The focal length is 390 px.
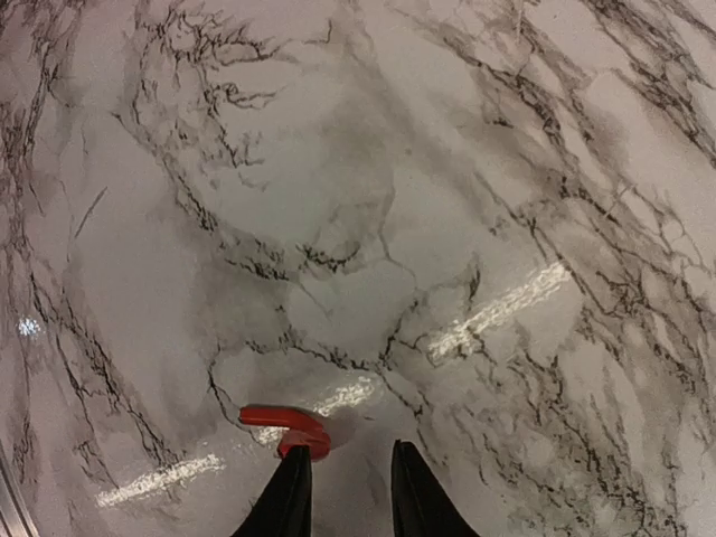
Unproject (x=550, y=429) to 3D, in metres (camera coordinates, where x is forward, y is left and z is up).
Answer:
(0.108, -0.067, -0.054)

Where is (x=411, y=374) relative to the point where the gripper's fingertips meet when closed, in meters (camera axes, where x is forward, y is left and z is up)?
(0.026, -0.019, 0.017)

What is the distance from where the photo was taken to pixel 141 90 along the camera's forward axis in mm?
163

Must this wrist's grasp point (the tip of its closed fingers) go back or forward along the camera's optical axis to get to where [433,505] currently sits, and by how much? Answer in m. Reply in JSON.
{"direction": "back", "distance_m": 0.030}

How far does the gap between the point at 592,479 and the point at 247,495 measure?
0.12 meters

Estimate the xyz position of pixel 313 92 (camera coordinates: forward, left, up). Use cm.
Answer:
(14.6, 1.4, 7.0)

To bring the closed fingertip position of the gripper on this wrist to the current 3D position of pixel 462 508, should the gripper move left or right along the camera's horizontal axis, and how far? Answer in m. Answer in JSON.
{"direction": "right", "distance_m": 0.037}

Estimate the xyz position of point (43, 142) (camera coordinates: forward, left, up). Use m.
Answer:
(0.170, 0.180, 0.073)

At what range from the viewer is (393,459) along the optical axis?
0.371ft

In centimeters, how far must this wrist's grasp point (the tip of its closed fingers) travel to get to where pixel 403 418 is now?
2.8

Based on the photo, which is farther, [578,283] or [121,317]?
[121,317]

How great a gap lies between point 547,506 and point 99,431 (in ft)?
0.58

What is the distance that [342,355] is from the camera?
0.12m

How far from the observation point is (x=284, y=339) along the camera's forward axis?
0.417 feet

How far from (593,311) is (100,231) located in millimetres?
201

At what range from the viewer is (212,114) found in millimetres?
151

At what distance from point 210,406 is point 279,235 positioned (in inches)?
2.61

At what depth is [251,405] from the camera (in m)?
0.12

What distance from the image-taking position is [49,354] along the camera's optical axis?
141 mm

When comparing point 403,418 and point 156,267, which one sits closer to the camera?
point 403,418

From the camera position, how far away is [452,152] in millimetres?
132

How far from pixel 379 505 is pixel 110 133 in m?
0.20

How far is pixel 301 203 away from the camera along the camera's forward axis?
0.447ft

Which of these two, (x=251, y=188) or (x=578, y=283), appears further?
(x=251, y=188)

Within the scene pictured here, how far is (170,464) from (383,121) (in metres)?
0.15
